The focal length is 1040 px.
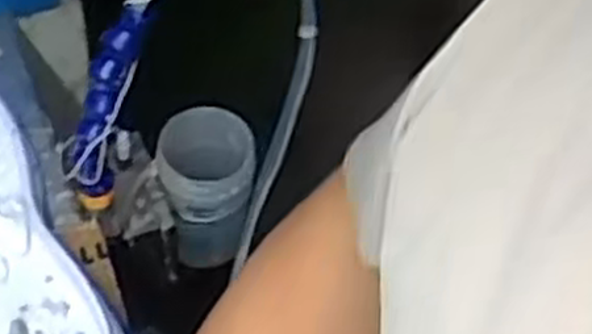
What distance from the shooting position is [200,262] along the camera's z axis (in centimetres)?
84.3

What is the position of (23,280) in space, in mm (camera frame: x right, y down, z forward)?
(-167, 69, 622)

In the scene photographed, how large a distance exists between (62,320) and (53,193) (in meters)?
0.108

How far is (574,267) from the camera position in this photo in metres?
0.245

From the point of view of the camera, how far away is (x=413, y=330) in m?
0.302

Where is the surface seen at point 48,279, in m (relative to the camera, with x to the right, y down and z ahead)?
(-0.151, 0.069, 0.623)

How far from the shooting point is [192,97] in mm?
769

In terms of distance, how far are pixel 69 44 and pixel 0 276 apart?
263 mm

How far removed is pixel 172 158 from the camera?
32.25 inches

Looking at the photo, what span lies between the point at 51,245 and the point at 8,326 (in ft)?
0.192

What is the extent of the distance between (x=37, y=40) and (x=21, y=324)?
28.8 centimetres

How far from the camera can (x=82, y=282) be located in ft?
2.021

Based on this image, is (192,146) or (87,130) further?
(192,146)

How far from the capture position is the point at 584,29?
269 millimetres

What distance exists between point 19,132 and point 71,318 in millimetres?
153

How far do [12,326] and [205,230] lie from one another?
8.83 inches

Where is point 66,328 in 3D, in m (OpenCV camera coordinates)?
(-0.135, 0.095, 0.601)

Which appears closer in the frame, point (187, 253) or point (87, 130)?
point (87, 130)

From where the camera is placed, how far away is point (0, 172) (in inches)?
26.55

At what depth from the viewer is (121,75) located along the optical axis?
619mm
